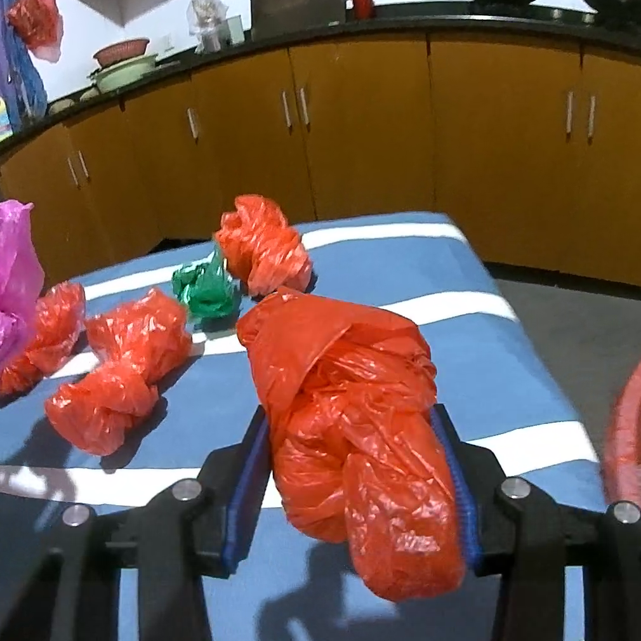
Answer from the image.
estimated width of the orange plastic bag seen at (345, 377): 4 cm
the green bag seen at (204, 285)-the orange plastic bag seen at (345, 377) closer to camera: the orange plastic bag
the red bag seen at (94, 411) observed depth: 20 cm
